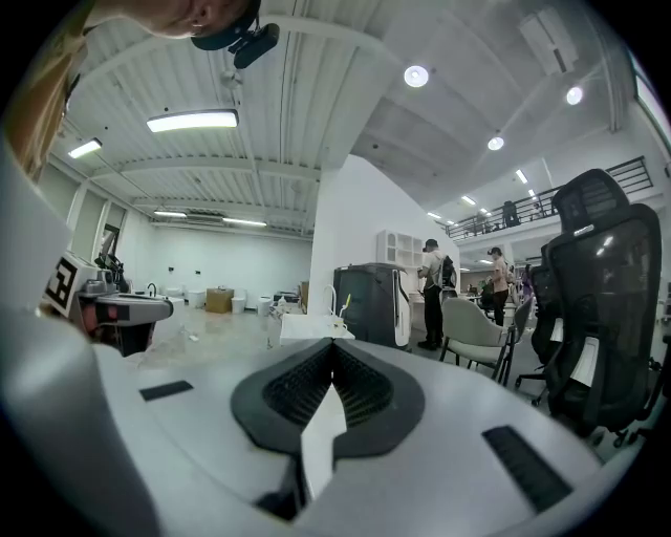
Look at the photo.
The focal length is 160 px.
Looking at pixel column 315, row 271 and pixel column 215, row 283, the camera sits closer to pixel column 315, row 271.
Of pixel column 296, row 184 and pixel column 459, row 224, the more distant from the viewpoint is pixel column 459, row 224.
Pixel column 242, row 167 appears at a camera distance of 200 centimetres.
